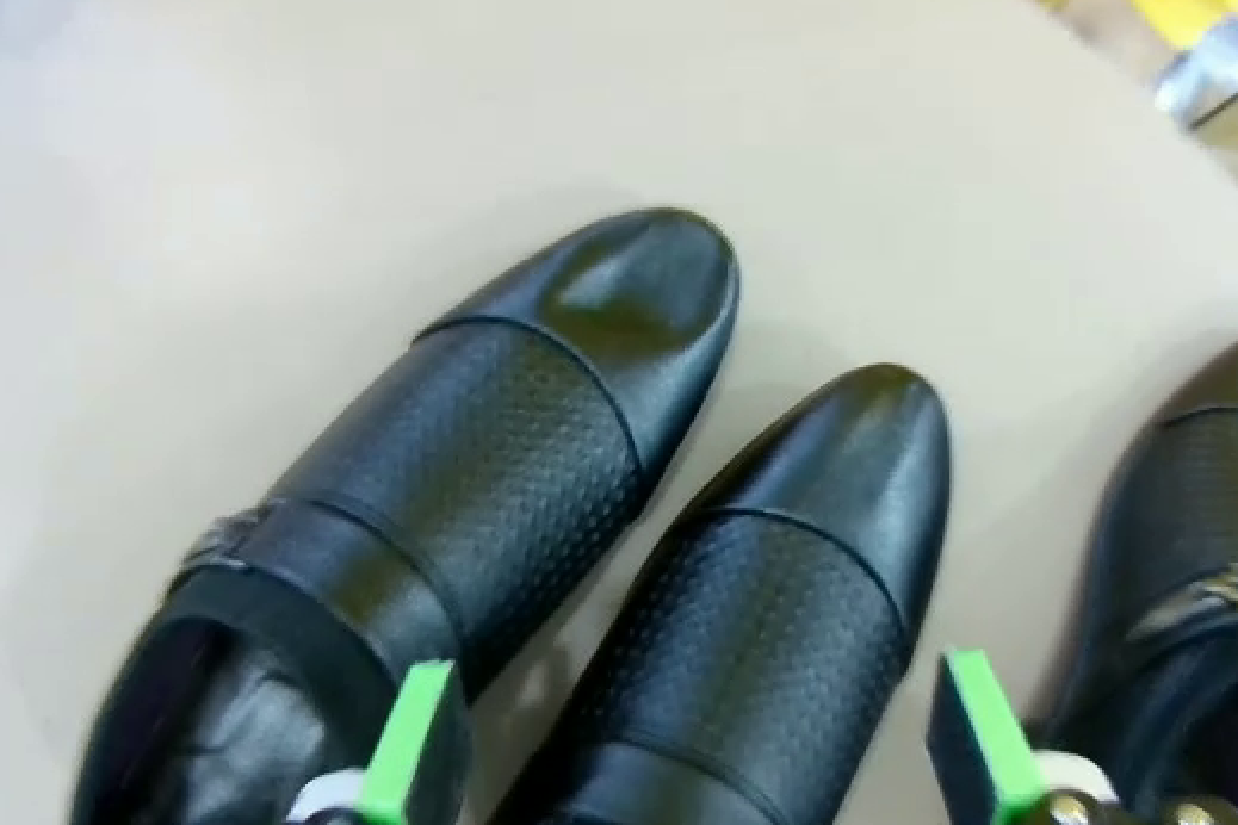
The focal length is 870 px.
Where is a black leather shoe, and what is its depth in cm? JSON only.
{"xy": [673, 807], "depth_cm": 17.6}
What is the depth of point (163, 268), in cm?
26.1
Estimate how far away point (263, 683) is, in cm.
16.7
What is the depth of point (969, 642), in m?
0.281
